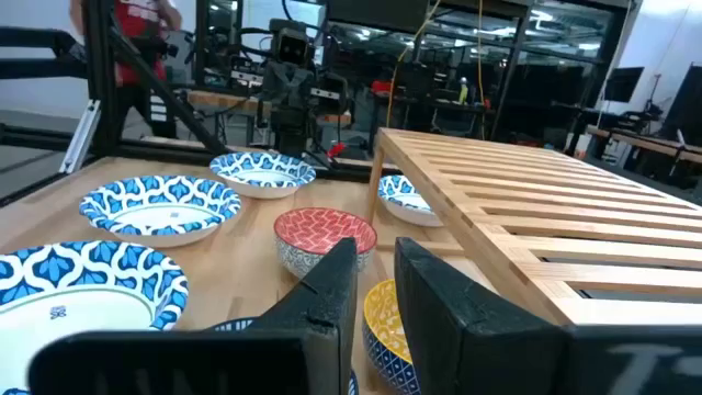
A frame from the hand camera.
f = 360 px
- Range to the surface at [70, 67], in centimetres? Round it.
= 68
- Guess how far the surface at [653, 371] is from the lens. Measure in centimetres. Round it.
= 4
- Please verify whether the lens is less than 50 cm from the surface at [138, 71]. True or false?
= False
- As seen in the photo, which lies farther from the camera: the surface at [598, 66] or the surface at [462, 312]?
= surface at [598, 66]
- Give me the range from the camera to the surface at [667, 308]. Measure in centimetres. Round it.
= 14
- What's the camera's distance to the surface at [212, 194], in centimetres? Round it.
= 53
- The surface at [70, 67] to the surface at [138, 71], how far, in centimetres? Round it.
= 15
